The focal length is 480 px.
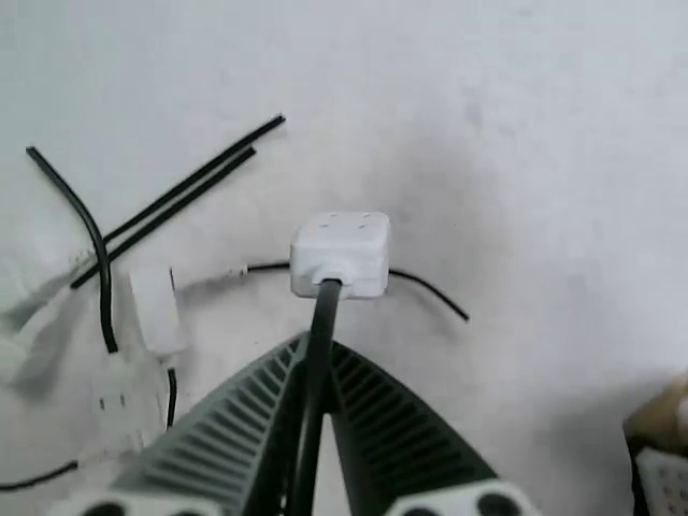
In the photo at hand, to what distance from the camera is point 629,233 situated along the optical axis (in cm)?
26.5

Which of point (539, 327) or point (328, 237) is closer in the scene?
point (328, 237)

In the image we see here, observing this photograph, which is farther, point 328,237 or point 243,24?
point 243,24

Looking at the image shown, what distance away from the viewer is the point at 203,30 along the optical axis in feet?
0.897

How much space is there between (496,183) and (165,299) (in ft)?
0.619

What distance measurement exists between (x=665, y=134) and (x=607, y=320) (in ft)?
0.345

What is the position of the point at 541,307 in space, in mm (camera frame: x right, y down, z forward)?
(109, 28, 269)

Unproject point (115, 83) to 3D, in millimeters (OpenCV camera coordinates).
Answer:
(-130, -99, 277)

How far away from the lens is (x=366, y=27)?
0.269 meters

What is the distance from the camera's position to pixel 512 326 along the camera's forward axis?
0.271 metres

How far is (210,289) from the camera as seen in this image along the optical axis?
0.279 m

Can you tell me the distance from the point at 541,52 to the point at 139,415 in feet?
0.968

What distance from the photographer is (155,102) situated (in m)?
0.276

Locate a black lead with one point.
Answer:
[319,312]

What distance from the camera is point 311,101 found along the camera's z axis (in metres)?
0.272

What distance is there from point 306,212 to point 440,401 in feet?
0.429

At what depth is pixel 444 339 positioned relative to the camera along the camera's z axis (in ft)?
0.895

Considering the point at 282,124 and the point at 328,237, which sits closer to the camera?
the point at 328,237
